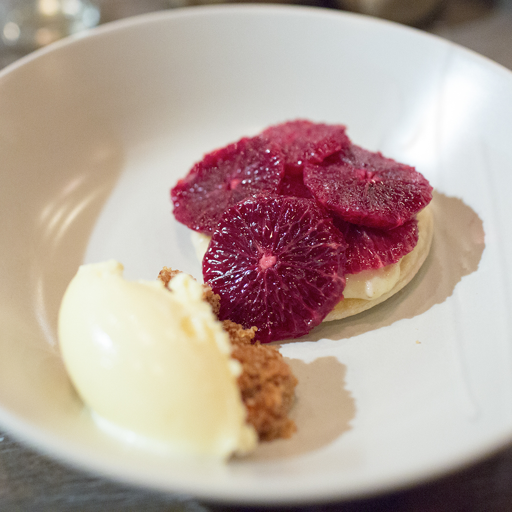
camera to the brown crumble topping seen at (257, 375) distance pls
0.223 m.
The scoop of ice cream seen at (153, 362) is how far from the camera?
0.207 m.
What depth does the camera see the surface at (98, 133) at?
0.338 m.
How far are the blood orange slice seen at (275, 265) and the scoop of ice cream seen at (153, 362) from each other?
0.065 m.
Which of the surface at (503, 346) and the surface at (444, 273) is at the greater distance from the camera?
The surface at (444, 273).
